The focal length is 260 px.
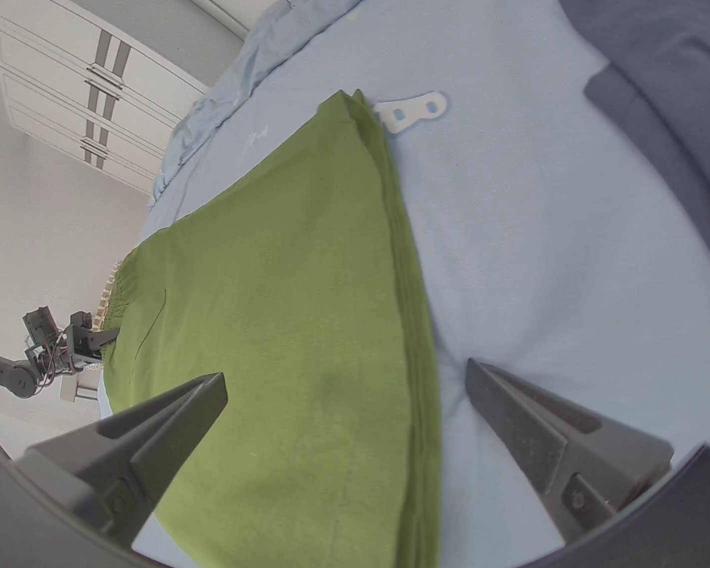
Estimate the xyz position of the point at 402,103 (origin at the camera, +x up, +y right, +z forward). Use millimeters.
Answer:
(112, 32, 139)

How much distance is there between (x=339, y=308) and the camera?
118 mm

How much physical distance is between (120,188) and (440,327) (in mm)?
2941

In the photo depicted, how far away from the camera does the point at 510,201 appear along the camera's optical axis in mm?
89

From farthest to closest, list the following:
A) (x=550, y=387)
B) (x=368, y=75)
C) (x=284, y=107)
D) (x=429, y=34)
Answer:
(x=284, y=107) → (x=368, y=75) → (x=429, y=34) → (x=550, y=387)

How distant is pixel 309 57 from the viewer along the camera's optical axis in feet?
0.94

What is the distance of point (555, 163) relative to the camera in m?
0.08

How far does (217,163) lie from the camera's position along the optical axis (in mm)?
375

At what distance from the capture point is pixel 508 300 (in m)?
0.08

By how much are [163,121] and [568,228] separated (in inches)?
71.19

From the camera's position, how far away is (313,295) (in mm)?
129

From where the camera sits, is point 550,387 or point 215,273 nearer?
point 550,387

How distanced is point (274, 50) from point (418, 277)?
0.51 meters

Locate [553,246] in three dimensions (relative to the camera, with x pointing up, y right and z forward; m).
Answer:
(0.011, 0.069, 0.076)

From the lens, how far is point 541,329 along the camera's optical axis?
74 millimetres

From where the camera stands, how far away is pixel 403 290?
105 mm

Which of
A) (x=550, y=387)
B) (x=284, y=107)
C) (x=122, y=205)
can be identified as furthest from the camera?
(x=122, y=205)

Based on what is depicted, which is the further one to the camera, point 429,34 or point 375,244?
point 429,34

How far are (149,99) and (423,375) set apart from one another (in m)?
1.72

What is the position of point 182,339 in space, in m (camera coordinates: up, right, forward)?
(-0.050, -0.143, 0.191)

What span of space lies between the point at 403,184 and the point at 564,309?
0.294 feet

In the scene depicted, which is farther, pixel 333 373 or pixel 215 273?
pixel 215 273

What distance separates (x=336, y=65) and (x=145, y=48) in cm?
127.7
